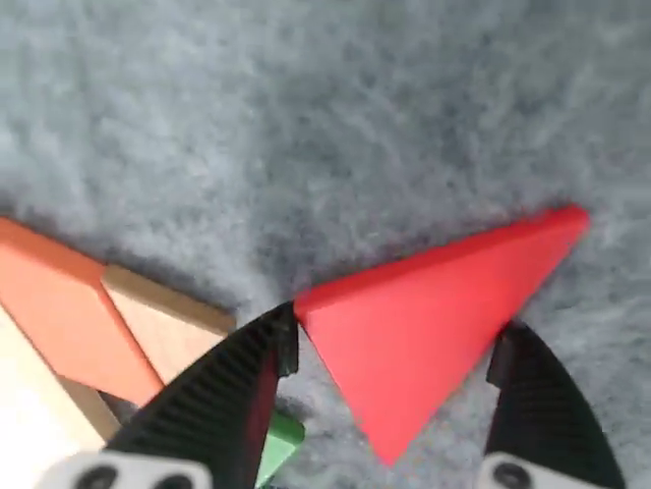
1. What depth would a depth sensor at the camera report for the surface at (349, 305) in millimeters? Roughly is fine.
Close to 113 mm.
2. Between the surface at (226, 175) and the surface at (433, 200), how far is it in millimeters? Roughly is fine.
48 mm
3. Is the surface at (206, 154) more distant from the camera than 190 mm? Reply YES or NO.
NO
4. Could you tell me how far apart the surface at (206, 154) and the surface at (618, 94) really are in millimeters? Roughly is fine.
Roughly 86 mm.
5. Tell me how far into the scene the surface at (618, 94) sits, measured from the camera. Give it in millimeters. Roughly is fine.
Roughly 92 mm.
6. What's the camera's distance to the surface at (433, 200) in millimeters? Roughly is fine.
The camera is 105 mm from the surface at (433, 200).
